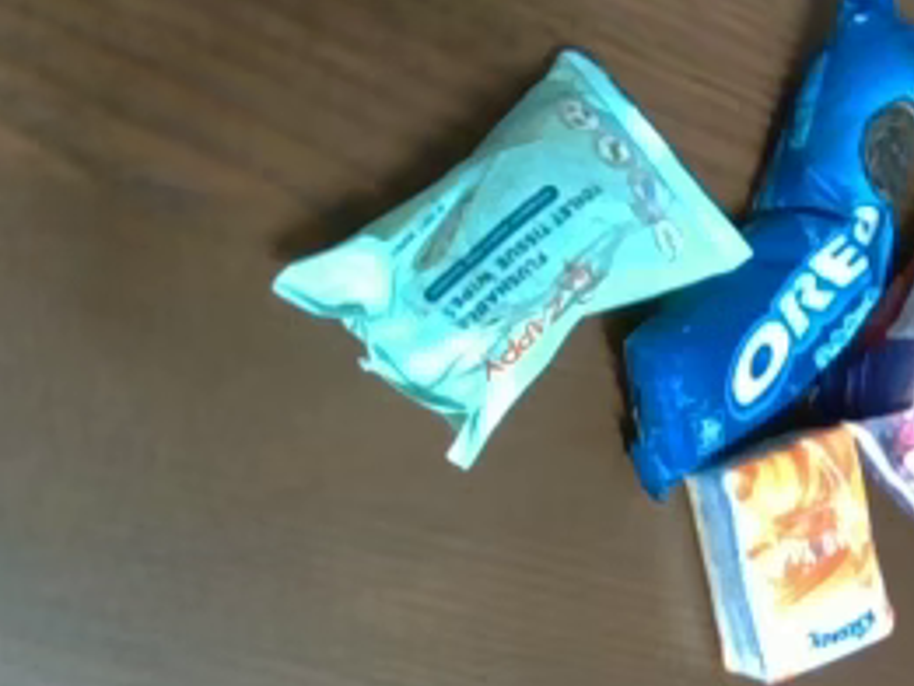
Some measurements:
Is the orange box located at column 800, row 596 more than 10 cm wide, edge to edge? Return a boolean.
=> False
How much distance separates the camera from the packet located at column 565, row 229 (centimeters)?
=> It's about 31.9 cm away.
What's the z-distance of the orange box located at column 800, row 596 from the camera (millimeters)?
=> Around 363 mm.
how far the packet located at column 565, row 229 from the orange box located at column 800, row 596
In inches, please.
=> 5.6 in
